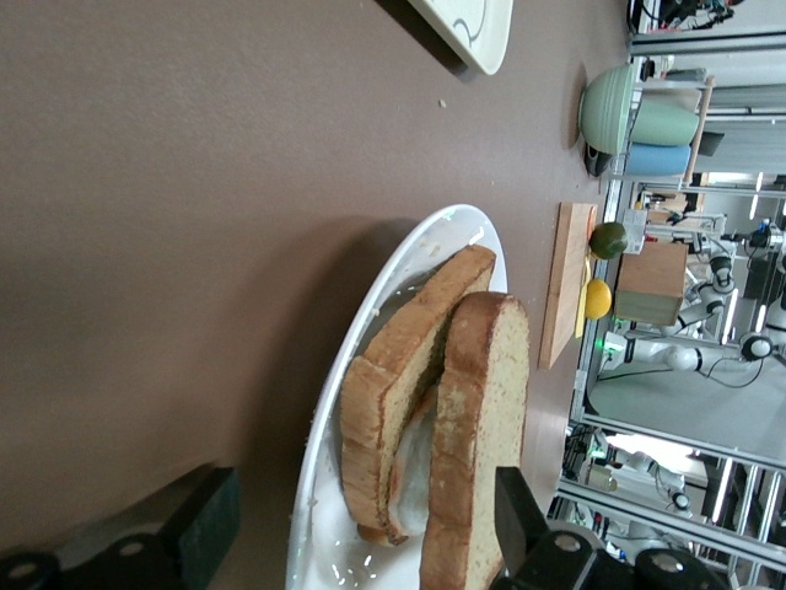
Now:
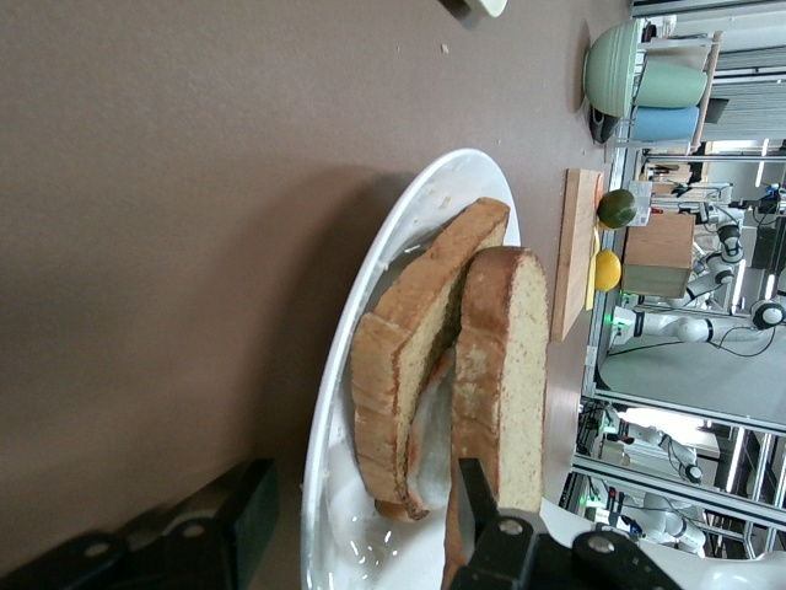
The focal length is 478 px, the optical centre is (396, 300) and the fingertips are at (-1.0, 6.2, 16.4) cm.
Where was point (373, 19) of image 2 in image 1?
[376, 84]
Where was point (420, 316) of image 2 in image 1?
[406, 360]
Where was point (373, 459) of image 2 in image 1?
[358, 487]
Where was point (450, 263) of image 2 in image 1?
[436, 309]
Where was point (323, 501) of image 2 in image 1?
[309, 524]
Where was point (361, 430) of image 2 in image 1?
[347, 460]
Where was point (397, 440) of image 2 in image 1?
[380, 471]
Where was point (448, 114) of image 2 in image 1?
[444, 163]
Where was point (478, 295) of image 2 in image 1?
[461, 340]
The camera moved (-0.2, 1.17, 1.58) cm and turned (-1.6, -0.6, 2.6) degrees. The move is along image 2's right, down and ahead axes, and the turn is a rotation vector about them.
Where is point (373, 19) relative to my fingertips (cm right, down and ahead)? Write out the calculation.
Same point in image 1: (376, 84)
Lens distortion: small
Corrected for the turn = (376, 84) rotated by (1.6, 0.6, -2.6) degrees = (371, 69)
Parallax in y = 69 − 19 = 50 px
Pixels from centre = 69 − 300 = -231 px
Depth = (focal length × move down − pixels from centre × move ahead) / parallax = (478 × 1.17 − (-231) × 1.58) / 50 = (559.26 − (-364.98)) / 50 = 924.24 / 50 = 18.5 cm
Right of the camera = (x − centre x) × depth / focal length = (373 − 396) × 18.5 / 478 = -0.9 cm
Down from the camera = (y − centre y) × depth / focal length = (19 − 300) × 18.5 / 478 = -10.9 cm
From the fingertips = (right, down, depth) − fingertips = (-0.9, -10.9, 18.5) − (-1.0, 6.2, 16.4) = (0.1, -17.1, 2.1) cm
Would closing now pinch that exact spot? no
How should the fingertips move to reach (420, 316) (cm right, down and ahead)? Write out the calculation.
Same point in image 1: (406, 360)
Lens distortion: small
Corrected for the turn = (406, 360) rotated by (1.6, 0.6, -2.6) degrees = (413, 346)
Parallax in y = 346 − 316 = 30 px
Pixels from centre = 346 − 300 = 46 px
Depth = (focal length × move down − pixels from centre × move ahead) / parallax = (478 × 1.17 − 46 × 1.58) / 30 = (559.26 − 72.68) / 30 = 486.58 / 30 = 16.2 cm
Right of the camera = (x − centre x) × depth / focal length = (420 − 396) × 16.2 / 478 = 0.8 cm
Down from the camera = (y − centre y) × depth / focal length = (316 − 300) × 16.2 / 478 = 0.5 cm
From the fingertips = (right, down, depth) − fingertips = (0.8, 0.5, 16.2) − (-1.0, 6.2, 16.4) = (1.8, -5.7, -0.2) cm
Would closing now pinch that exact spot? no
